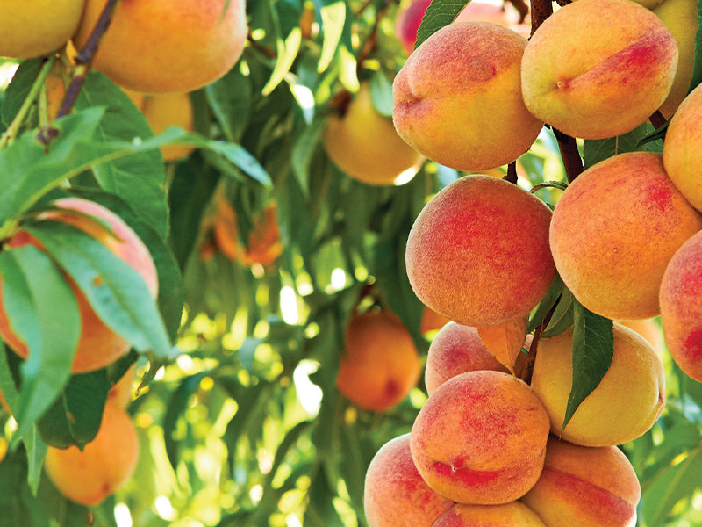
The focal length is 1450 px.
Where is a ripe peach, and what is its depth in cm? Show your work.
Pixel: (89, 323)
Opposite edges: (28, 355), (107, 209)
Span in the image = √((107 - 28)² + (355 - 209)²) = 166 px
Actual span ≈ 7.9 cm
Distance = focal length · actual span / span in the image = 1450 · 7.9 / 166 = 69.0 cm
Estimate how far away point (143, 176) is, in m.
0.770
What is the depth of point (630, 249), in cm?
60.5
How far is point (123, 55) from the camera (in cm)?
88.6
